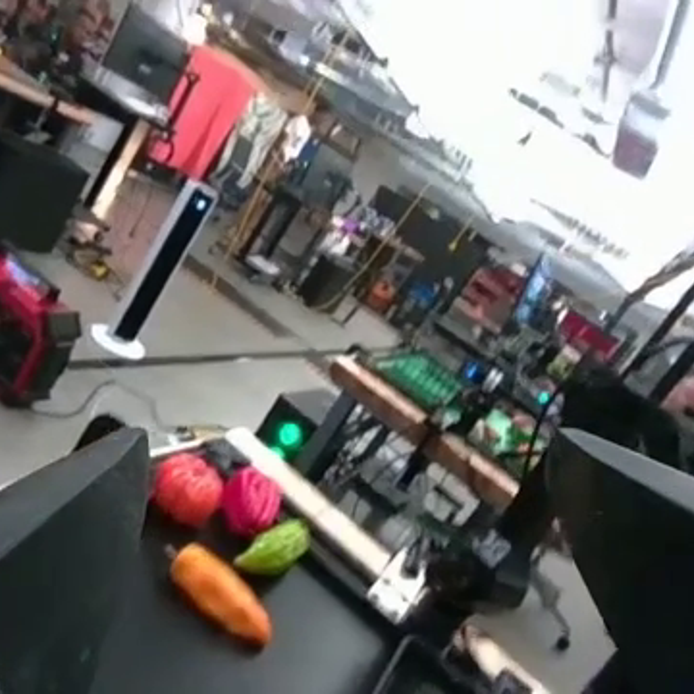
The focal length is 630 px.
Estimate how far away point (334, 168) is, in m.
5.481
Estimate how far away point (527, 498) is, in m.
0.717
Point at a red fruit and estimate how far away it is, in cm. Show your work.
Position in the image: (253, 492)
Endpoints: (241, 532), (261, 472)
Size in the image = sqrt((261 - 241)^2 + (532 - 472)^2) = 63 px
Real size ≈ 7.6 cm
Distance = focal length * real size / size in the image = 630 * 7.6 / 63 = 76.0 cm
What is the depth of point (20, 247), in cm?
350.8
